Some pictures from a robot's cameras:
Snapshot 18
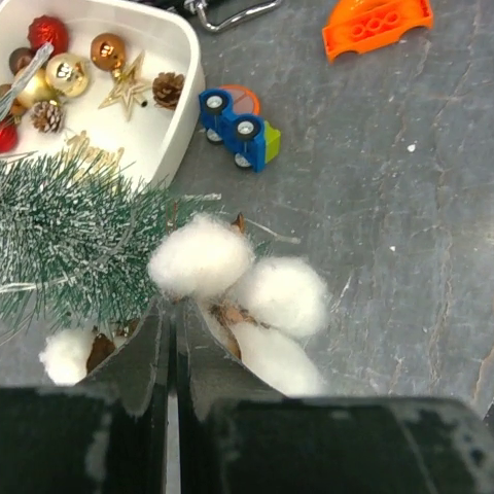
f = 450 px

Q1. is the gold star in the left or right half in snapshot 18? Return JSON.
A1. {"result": "left"}

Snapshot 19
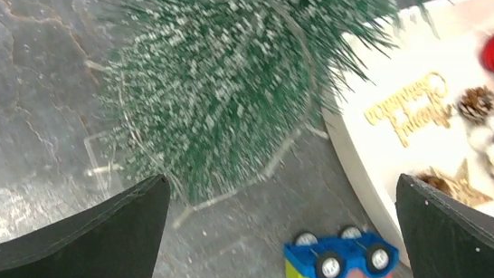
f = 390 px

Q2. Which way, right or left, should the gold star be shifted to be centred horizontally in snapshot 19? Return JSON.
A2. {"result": "left"}

